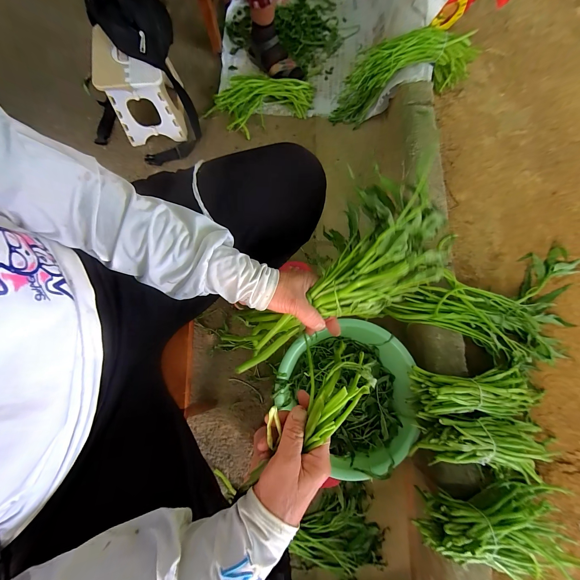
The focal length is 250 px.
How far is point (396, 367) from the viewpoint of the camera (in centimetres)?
64.7

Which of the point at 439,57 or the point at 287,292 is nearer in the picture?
the point at 287,292

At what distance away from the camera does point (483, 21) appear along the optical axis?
34.64 inches

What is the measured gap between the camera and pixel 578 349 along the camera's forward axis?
67.2 centimetres

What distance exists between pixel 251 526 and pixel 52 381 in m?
0.208

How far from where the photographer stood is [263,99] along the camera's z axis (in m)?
0.870

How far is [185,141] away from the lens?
0.845 m

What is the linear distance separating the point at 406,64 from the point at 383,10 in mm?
356

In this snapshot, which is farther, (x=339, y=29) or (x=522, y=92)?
(x=339, y=29)

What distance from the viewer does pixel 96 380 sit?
249 mm

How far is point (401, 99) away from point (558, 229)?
2.007 ft

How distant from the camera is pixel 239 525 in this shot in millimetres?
228

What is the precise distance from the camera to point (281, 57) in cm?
87.4

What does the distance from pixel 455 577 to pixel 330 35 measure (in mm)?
1622

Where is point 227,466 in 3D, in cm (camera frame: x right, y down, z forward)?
(-16.0, 44.9, 63.8)

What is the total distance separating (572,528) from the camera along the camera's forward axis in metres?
0.581

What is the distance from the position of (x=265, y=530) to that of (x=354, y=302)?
0.238 metres

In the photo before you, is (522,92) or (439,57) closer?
(439,57)

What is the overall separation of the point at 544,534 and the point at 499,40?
4.694ft

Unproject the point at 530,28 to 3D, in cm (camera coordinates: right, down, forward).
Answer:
(85.2, -92.4, 88.6)

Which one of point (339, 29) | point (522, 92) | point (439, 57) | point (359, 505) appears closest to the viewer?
point (359, 505)

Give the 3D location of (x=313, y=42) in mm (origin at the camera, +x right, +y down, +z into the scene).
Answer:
(89, -937, 947)

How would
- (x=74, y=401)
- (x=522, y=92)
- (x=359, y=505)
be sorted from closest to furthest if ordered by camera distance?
(x=74, y=401) < (x=359, y=505) < (x=522, y=92)
